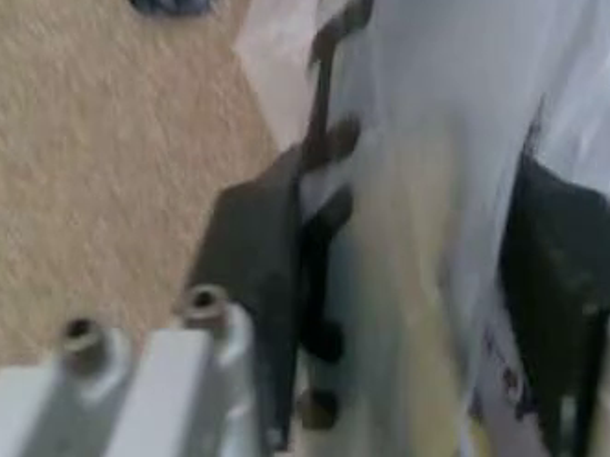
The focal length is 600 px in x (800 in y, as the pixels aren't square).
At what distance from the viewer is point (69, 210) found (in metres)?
0.380

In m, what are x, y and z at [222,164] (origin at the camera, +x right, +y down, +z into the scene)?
(-0.051, -0.030, 0.381)

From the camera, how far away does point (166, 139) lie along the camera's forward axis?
1.247 ft

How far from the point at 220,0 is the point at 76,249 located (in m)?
0.146

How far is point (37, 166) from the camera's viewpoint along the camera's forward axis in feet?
1.245

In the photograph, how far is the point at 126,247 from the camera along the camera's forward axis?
382 millimetres

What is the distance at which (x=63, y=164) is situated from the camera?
380 mm

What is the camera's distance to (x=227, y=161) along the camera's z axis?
1.250ft

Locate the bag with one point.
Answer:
[511, 15]

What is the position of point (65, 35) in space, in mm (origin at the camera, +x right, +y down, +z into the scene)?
(-147, -89, 377)

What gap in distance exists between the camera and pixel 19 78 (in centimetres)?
37.8

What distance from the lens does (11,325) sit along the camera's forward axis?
381 mm

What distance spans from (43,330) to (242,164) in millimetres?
142

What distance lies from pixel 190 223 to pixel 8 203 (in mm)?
110
